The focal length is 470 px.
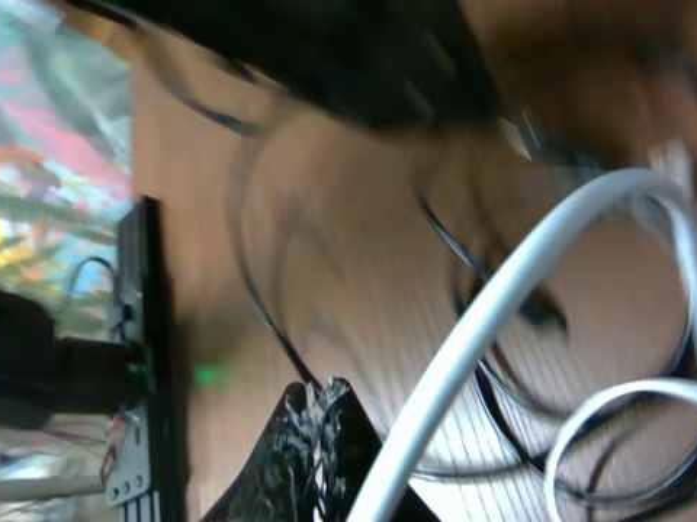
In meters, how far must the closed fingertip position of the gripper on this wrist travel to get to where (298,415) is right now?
0.015

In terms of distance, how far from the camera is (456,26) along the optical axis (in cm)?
20.0

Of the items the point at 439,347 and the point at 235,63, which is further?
the point at 439,347

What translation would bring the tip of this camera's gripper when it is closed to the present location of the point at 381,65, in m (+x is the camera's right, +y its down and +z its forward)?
(0.021, -0.111, 0.091)

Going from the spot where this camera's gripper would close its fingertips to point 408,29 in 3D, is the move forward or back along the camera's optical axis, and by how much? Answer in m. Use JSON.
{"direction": "forward", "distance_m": 0.088}

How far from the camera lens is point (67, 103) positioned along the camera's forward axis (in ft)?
2.591

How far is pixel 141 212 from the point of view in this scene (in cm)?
49.4

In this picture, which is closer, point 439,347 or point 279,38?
point 279,38

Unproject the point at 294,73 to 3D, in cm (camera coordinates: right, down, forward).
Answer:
(-2.2, -7.5, 18.6)

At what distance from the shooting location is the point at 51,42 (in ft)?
2.298

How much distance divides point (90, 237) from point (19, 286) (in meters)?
0.280

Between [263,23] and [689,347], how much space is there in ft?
0.669

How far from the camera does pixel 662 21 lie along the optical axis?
23.1 centimetres

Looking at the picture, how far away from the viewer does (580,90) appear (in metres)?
0.246

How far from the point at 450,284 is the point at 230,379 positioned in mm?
194

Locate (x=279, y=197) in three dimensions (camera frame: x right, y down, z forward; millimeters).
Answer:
(-57, -51, 379)

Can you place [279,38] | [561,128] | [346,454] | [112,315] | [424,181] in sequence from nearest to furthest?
[346,454] → [279,38] → [561,128] → [424,181] → [112,315]

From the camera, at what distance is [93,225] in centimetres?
104.5

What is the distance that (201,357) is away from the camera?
0.392 meters

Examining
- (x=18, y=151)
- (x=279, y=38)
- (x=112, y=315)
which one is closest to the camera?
(x=279, y=38)

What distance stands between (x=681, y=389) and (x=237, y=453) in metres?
0.269

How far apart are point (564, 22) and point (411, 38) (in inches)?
4.94

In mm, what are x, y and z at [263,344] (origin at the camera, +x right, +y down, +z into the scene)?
(-64, 62, 347)

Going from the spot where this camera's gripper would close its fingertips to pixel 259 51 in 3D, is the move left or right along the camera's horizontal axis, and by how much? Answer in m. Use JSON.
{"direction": "left", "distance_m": 0.025}

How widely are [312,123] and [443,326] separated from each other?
0.664 feet

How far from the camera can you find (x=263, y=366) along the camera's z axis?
341 millimetres
